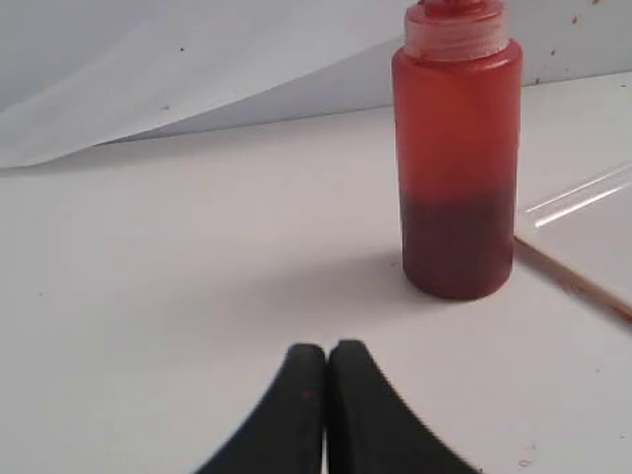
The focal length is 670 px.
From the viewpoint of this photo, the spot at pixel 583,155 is 0.554 m away.
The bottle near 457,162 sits 0.364 m from the camera.
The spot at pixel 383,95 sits 0.679 m from the camera.
